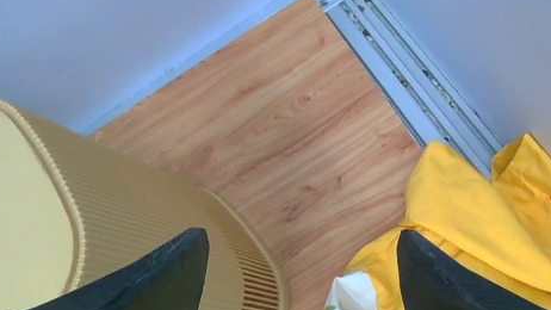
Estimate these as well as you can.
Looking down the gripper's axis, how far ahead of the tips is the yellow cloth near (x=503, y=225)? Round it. 17cm more.
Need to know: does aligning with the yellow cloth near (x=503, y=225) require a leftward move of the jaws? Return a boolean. False
